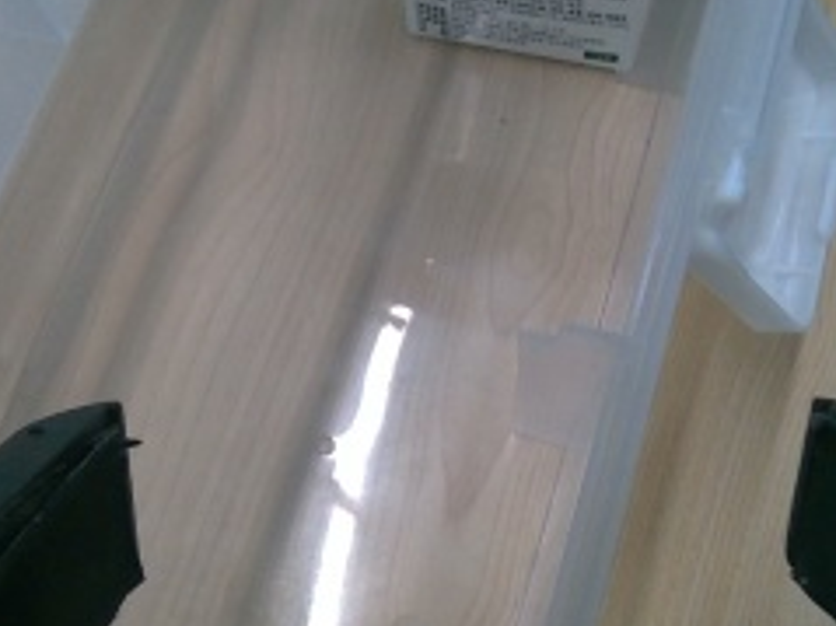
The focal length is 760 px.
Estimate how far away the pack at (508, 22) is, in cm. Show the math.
Actual size ≈ 7.5 cm
Edges: (407, 22), (641, 22)
Size in the image = 641 - 407 = 234 px
Distance from the camera = focal length * actual size / size in the image = 760 * 7.5 / 234 = 24.4 cm
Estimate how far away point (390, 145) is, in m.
0.25
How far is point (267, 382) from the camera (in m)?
0.24
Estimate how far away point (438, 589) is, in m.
0.22
